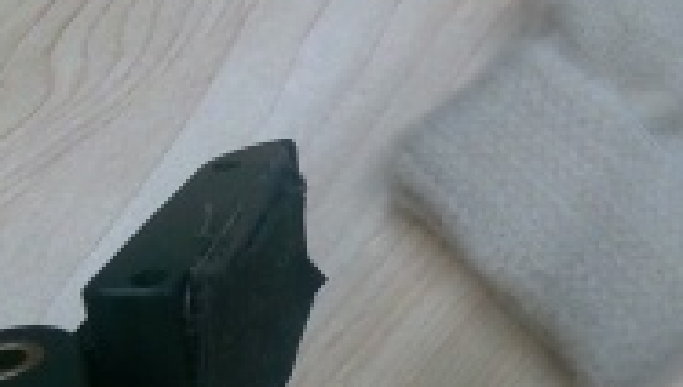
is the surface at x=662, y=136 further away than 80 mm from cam Yes.
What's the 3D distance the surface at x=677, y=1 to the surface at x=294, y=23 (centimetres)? 9.6 cm.
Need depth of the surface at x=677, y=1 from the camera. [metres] 0.185 m.
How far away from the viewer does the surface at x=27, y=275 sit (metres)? 0.185 m.
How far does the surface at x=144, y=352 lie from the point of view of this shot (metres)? 0.077 m.
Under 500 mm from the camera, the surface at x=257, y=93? Yes.
